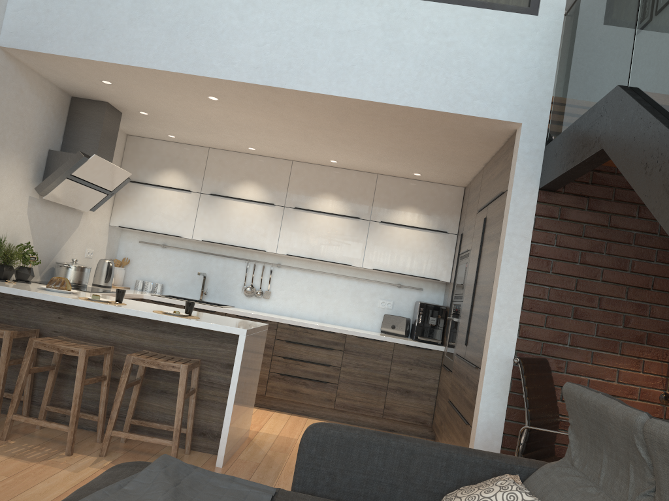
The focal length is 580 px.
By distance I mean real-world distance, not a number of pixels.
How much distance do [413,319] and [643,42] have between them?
373 cm

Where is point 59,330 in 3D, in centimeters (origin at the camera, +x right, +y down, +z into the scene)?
(-185, 54, 388)

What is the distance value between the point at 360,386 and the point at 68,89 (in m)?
3.52

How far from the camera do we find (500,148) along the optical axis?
420 centimetres

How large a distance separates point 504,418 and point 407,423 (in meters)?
1.95

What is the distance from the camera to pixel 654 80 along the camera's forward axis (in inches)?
89.8

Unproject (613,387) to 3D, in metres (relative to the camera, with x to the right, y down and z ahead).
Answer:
(1.65, 0.82, 3.44)

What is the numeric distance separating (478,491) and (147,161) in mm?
4897

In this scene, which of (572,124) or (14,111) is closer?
(572,124)

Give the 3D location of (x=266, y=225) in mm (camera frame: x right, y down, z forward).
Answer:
(-671, -250, 5749)

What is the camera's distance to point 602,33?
9.84 feet

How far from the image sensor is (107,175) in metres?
4.92

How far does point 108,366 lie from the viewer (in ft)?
11.9

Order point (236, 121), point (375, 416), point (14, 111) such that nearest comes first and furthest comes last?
point (14, 111) < point (236, 121) < point (375, 416)

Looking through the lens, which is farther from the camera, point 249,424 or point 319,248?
point 319,248

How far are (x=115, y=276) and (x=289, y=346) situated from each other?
201 cm

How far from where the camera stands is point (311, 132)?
465cm

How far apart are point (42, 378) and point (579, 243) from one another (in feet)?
11.7

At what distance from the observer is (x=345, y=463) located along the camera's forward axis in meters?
2.22

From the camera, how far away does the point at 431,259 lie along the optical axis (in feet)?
18.5

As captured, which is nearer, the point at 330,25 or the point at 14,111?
the point at 330,25

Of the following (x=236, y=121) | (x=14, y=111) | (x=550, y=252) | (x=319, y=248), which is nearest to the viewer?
(x=550, y=252)

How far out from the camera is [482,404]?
347cm
